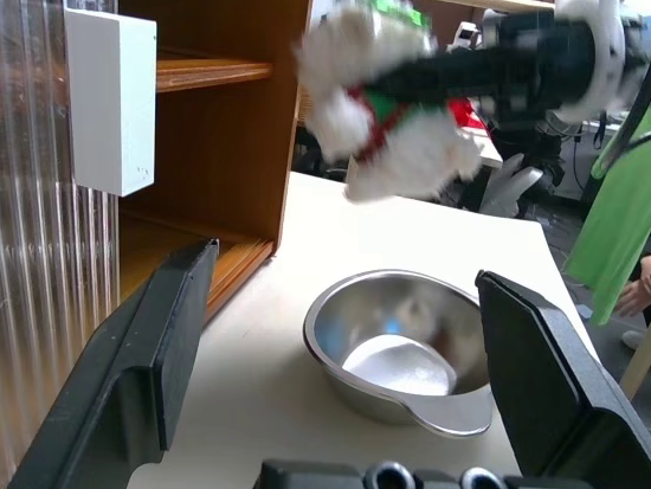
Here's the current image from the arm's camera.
The point at <566, 391> vs the point at <94, 274>: is the first one nearer the camera?

Yep.

What is the depth value of the point at <429, 488>?

6.1 centimetres.

Along the viewing direction, how far away is the point at <165, 274>?

8.4 centimetres.

How far from the camera would you say the point at <360, 352> is?

33.9 centimetres.

please estimate depth for the point at <100, 470>

6.3 centimetres.

